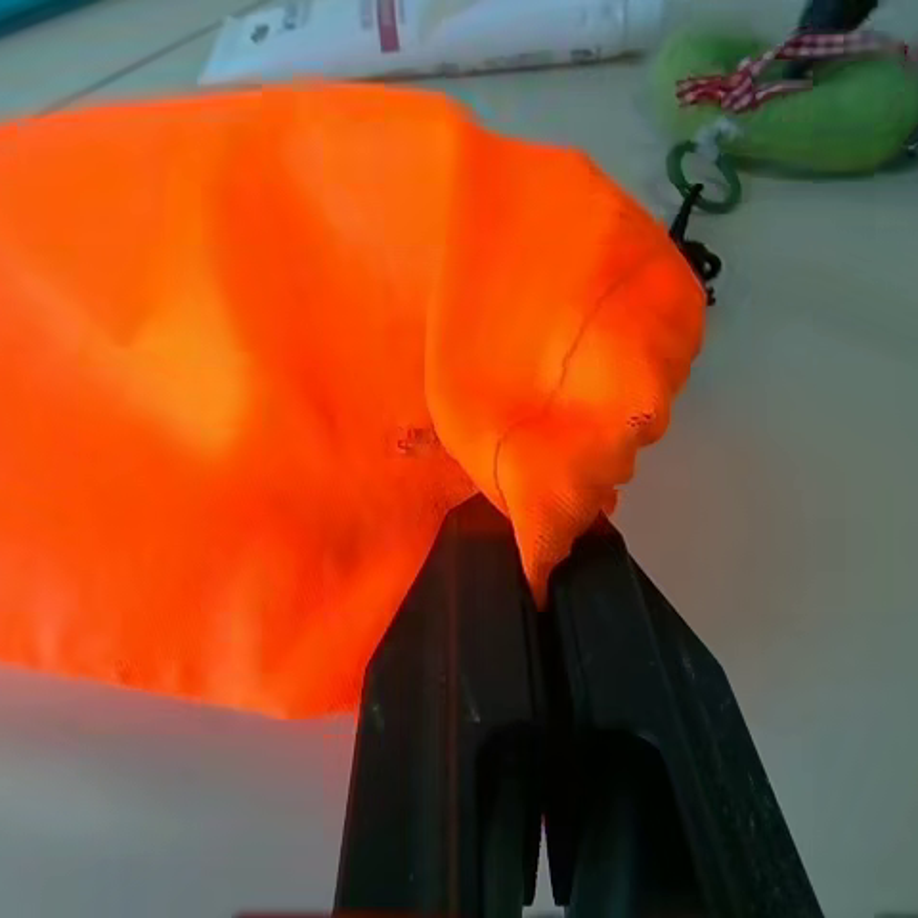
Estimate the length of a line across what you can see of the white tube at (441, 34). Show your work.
Actual size ≈ 16.2 cm
Edges: (215, 44), (658, 26)
Size in the image = sqrt((658 - 215)^2 + (44 - 26)^2) = 443 px
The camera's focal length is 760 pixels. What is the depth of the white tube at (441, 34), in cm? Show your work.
Distance = focal length * actual size / size in the image = 760 * 16.2 / 443 = 27.8 cm
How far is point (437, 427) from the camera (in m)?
0.09
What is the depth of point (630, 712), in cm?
6.1
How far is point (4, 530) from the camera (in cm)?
12.2
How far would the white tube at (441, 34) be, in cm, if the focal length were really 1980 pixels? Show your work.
Distance = focal length * actual size / size in the image = 1980 * 16.2 / 443 = 72.4 cm
